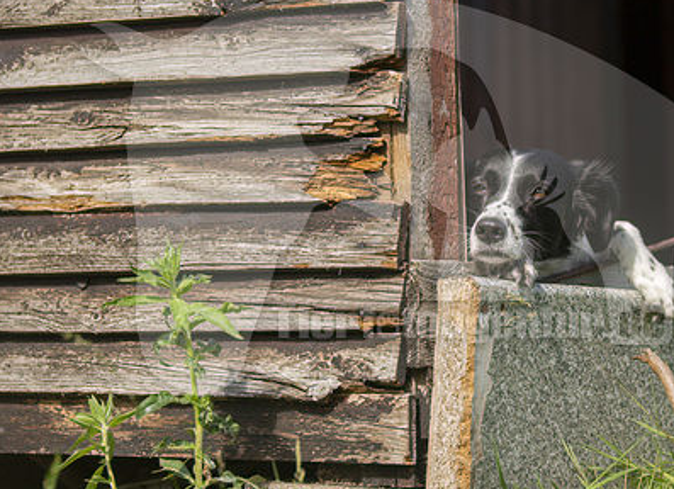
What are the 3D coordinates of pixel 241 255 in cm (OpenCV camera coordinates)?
(-29, 3, 298)

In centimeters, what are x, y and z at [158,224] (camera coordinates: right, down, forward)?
(-55, -6, 309)

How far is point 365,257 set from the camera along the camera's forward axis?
2.82 meters

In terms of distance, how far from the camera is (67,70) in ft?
10.5

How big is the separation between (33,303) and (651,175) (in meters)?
5.21

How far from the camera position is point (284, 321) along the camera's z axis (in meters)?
2.93

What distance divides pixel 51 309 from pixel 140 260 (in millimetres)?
371

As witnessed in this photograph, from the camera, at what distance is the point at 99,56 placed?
10.3 ft

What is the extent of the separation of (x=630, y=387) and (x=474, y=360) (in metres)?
0.78

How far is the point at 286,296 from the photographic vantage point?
2933mm

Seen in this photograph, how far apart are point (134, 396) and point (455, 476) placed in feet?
3.84

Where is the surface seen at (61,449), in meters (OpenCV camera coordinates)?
(-0.90, 0.67, 3.27)

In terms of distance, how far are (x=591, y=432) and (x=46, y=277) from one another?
1803 mm

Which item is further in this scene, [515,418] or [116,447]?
[116,447]

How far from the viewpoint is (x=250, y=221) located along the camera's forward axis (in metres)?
2.98

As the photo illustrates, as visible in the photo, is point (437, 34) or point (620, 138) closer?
point (437, 34)

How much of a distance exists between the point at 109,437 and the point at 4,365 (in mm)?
922

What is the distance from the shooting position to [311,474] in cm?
301

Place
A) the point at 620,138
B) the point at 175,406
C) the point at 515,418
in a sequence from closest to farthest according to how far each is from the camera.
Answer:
the point at 515,418, the point at 175,406, the point at 620,138

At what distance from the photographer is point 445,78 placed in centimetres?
291

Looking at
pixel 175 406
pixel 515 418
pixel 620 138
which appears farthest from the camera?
pixel 620 138

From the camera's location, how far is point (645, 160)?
7.20 m
